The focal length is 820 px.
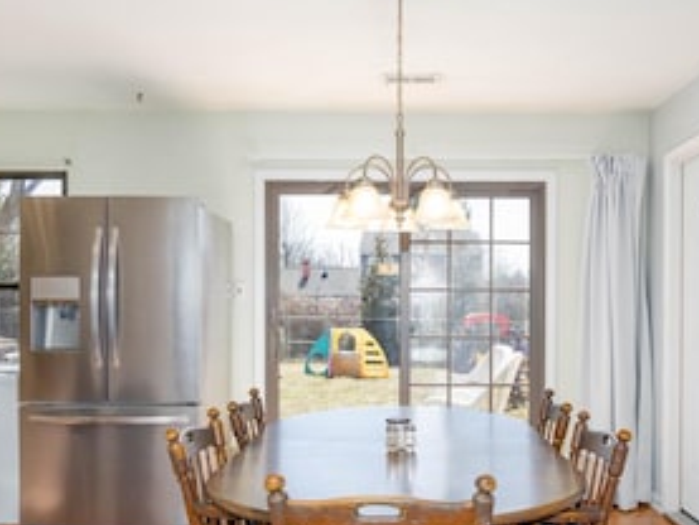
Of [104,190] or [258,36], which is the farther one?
[104,190]

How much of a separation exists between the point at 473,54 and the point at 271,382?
2400 millimetres

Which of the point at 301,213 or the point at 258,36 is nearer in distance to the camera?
the point at 258,36

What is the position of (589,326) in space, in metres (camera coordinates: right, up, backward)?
(1.47, -0.39, -4.90)

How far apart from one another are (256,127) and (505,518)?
12.5ft

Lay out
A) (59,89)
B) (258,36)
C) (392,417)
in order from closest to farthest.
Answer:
(392,417) < (258,36) < (59,89)

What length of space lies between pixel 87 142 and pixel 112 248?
3.75ft

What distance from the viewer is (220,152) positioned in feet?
17.2

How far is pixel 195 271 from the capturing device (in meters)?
4.43

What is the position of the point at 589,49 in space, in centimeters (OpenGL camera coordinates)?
(113, 100, -385)

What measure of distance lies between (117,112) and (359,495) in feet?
12.5

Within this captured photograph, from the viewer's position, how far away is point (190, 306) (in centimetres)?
441

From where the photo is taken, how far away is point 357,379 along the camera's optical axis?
5.17 m

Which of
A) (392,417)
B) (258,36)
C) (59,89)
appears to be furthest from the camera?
(59,89)

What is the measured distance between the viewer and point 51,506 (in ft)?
14.4

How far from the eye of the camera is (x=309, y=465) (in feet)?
8.04

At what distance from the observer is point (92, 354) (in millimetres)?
4417

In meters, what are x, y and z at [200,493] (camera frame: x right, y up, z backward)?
(-0.42, -0.66, -2.33)

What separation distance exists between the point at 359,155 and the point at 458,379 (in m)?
1.54

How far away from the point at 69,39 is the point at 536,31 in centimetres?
209

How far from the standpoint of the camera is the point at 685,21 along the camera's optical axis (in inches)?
137

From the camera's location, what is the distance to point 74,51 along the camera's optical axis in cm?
406
